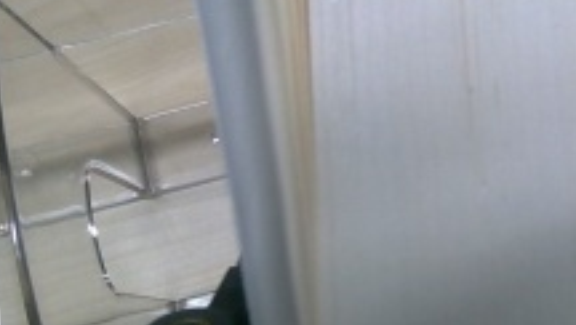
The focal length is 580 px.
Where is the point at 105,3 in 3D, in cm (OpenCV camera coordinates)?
(-6.3, -5.6, 21.9)

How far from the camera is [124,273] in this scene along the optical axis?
299 mm

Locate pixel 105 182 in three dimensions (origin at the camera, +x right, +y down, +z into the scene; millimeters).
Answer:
(-91, 11, 311)

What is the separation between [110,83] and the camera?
325 mm

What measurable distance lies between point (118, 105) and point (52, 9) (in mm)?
97

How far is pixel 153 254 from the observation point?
30.0 centimetres

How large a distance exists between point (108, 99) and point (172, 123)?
33 millimetres

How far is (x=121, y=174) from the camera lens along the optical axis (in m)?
0.31

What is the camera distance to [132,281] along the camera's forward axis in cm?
29.7

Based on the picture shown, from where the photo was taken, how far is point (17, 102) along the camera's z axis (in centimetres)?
20.8

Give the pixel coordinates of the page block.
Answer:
[500, 198]

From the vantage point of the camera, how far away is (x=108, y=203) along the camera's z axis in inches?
12.14

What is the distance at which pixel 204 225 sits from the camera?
0.986ft
